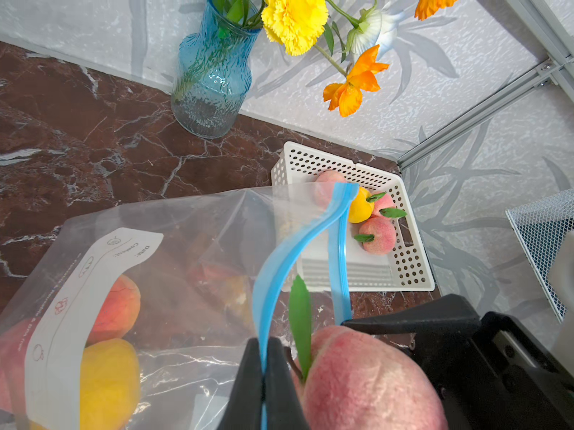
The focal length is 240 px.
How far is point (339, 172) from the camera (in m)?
0.547
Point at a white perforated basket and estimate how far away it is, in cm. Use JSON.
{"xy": [399, 271], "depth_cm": 56.0}
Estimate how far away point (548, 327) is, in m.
0.524
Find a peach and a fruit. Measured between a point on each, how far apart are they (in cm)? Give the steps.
Peach: pixel (367, 388), depth ≈ 9.6 cm
Fruit: pixel (377, 232), depth ≈ 52.0 cm
Offset across the image ≈ 20.3 cm
Depth offset = 52.0 − 9.6 = 42.4 cm
Total distance = √(offset across the image² + depth offset²) = √(20.3² + 42.4²) = 47.0 cm
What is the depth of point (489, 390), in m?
0.131
